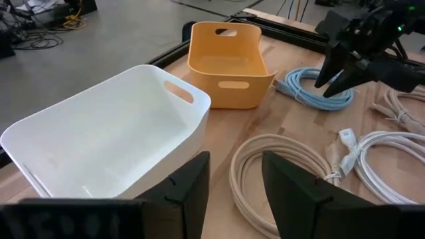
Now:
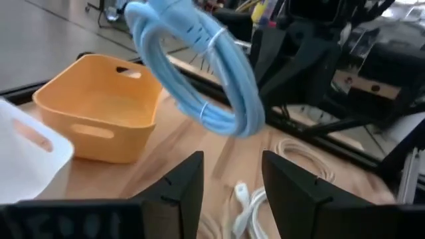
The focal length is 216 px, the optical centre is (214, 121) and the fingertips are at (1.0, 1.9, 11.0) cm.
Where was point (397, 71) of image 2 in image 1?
out of view
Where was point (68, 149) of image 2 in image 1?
[207, 100]
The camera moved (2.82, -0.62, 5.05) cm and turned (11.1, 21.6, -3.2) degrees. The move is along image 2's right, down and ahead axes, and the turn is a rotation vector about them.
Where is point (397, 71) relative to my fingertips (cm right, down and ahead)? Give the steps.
Match in image 1: out of view, so can't triangulate
Depth by eye ≈ 15.8 cm
Right of the camera ≈ 13.6 cm
Down from the camera ≈ -3.7 cm
From the fingertips = (right, down, depth) − fingertips = (13.6, -3.7, 15.8) − (1.0, 1.9, 11.0) = (12.6, -5.6, 4.8) cm
Would closing now pinch that exact spot? no
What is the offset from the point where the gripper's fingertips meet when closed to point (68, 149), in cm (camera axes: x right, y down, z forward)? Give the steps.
Match in image 1: (207, 100)
Lens distortion: small
With the camera's turn undone = (207, 100) rotated by (-11.1, -21.6, 3.2) degrees = (120, 140)
Disparity in x = 120 − 68 = 52 px
Pixels from centre = 120 − 214 = -94 px
Depth = (focal length × move right − pixels from centre × move ahead) ÷ disparity = (216 × 2.82 − (-94) × 5.05) ÷ 52 = (609.12 − (-474.7)) ÷ 52 = 1083.82 ÷ 52 = 20.8 cm
Right of the camera = (x − centre x) × depth ÷ focal length = (68 − 214) × 20.8 ÷ 216 = -14.1 cm
Down from the camera = (y − centre y) × depth ÷ focal length = (149 − 121) × 20.8 ÷ 216 = 2.7 cm
From the fingertips = (right, down, depth) − fingertips = (-14.1, 2.7, 20.8) − (1.0, 1.9, 11.0) = (-15.1, 0.8, 9.8) cm
Would closing now pinch that exact spot? no
